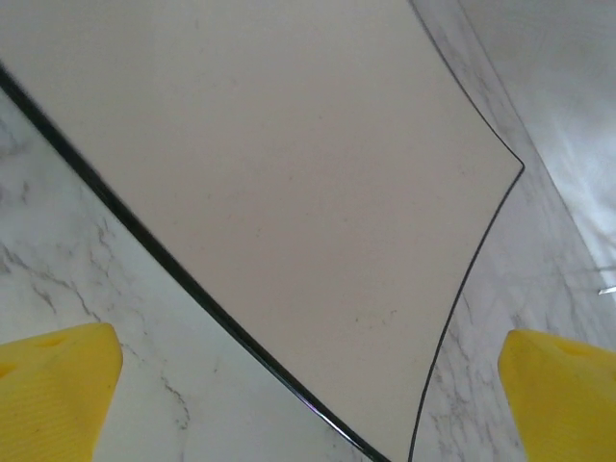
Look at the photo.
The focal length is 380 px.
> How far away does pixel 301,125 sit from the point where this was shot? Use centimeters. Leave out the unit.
17.4
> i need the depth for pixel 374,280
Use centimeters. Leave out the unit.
18.3
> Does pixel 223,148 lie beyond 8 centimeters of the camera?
yes
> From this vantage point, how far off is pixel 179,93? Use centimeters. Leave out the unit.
14.0
